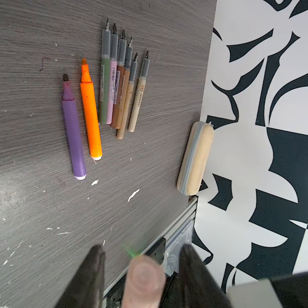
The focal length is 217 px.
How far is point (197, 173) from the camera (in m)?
0.541
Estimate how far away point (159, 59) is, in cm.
38.8
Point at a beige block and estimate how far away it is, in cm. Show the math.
Pixel: (195, 158)
Endpoints: (184, 155), (206, 161)
Apparent size = √((206 − 184)² + (161 − 155)²) = 23 px
Actual size ≈ 5.9 cm
Distance from the camera = focal length × actual size ÷ apparent size = 217 × 5.9 ÷ 23 = 55.7 cm
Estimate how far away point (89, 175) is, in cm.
30.8
